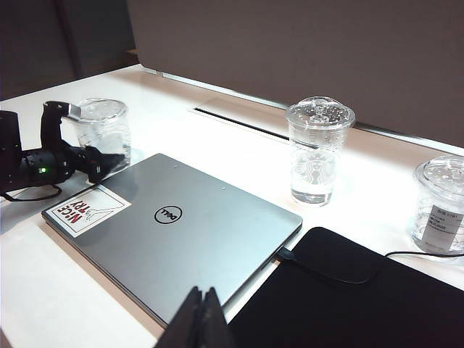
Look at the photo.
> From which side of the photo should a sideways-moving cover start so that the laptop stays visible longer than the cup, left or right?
right
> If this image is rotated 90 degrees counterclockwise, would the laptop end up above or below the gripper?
below
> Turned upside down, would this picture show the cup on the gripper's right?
no
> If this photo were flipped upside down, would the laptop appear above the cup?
yes
